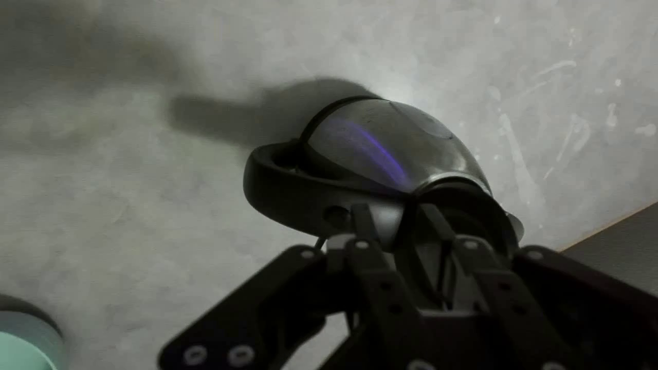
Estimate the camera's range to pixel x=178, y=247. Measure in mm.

around 460 mm

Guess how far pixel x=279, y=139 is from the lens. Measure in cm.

around 44.5 cm

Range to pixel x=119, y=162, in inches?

around 16.4 in

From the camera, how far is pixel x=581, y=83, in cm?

around 50.5 cm

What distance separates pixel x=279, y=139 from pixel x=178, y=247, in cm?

around 18.1 cm

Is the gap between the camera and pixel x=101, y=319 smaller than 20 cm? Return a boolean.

false

